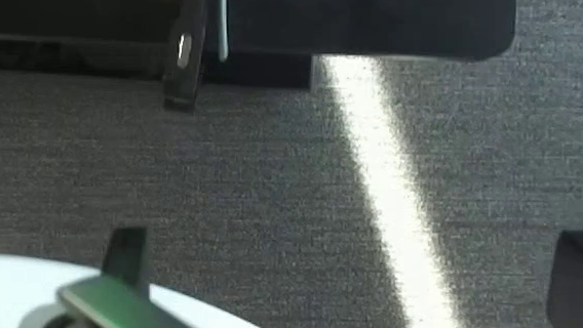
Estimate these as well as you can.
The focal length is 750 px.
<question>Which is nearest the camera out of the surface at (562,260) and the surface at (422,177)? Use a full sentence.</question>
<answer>The surface at (562,260) and the surface at (422,177) differ in depth, and the closer of them is the surface at (562,260).</answer>
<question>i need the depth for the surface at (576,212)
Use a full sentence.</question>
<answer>Judging by eye, the surface at (576,212) is 1.33 m from the camera.</answer>
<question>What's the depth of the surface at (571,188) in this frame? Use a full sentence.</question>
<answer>The surface at (571,188) is at a depth of 1.33 m.</answer>
